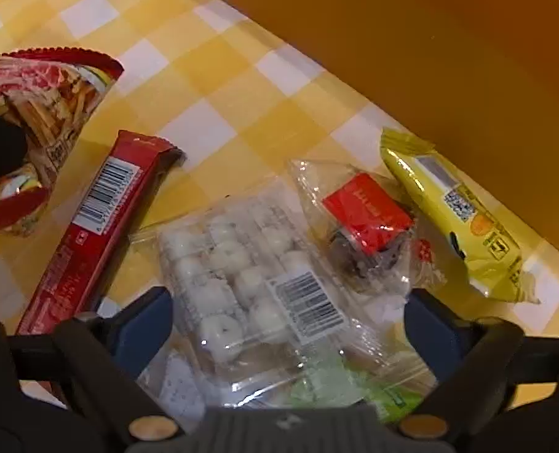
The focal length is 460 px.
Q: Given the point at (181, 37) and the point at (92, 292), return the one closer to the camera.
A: Measured from the camera, the closer of the point at (181, 37) and the point at (92, 292) is the point at (92, 292).
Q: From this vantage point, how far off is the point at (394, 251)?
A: The photo places the point at (394, 251) at a depth of 15.8 centimeters.
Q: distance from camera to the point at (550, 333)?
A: In camera coordinates, the point at (550, 333) has a depth of 18.0 centimeters.
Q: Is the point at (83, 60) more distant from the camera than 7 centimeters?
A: Yes.
